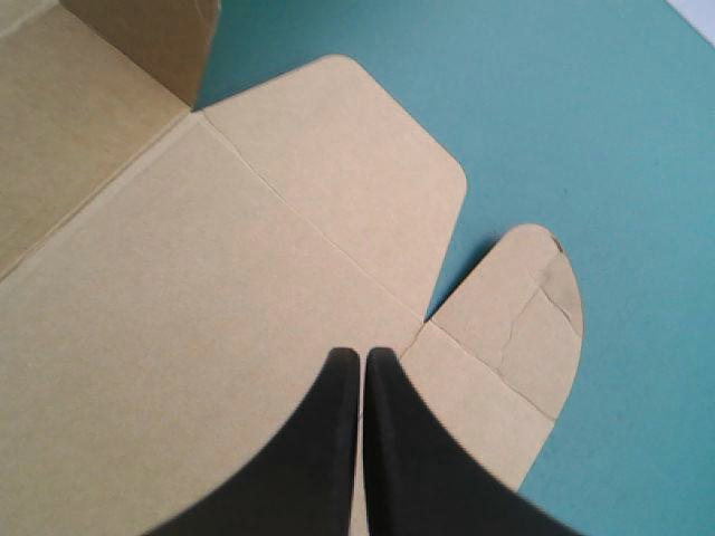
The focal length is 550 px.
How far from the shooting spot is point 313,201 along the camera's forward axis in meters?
0.33

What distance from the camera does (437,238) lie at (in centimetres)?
34.5

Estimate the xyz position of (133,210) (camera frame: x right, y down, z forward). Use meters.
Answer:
(-0.117, -0.017, 0.293)

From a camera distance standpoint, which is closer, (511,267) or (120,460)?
(120,460)

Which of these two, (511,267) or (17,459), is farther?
(511,267)

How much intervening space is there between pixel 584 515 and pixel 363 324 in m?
0.18

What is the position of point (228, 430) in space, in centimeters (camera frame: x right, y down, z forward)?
(-6.5, 9.7, 28.4)

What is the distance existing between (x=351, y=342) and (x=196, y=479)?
10.5 cm

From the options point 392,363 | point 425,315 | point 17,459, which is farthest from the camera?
point 425,315

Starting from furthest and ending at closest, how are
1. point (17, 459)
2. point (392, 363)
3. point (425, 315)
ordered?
1. point (425, 315)
2. point (17, 459)
3. point (392, 363)

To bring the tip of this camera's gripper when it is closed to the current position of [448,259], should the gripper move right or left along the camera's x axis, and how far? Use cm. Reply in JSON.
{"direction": "right", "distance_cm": 5.6}

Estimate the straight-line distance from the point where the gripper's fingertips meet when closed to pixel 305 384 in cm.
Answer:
18.7

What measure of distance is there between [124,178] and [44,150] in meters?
0.04

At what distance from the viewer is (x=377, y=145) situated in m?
0.35

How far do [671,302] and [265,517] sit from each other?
0.40 m

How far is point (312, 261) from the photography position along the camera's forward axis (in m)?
0.32

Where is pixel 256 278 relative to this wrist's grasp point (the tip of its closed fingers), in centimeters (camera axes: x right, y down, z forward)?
(-5.7, -1.2, 18.3)

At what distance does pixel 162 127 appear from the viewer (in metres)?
0.31

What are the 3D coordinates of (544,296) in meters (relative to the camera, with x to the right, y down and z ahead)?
(0.121, 0.035, 0.355)

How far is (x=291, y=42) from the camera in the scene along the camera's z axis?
1.128 ft

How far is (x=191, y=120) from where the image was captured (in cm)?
31.3

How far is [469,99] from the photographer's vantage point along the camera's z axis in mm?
376

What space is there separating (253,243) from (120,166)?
8.0cm

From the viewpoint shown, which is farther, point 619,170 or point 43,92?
point 619,170

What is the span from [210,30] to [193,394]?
180 millimetres

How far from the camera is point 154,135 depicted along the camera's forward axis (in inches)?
11.98

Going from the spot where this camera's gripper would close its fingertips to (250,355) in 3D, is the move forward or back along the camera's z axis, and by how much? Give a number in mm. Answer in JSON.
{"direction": "forward", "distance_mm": 173}
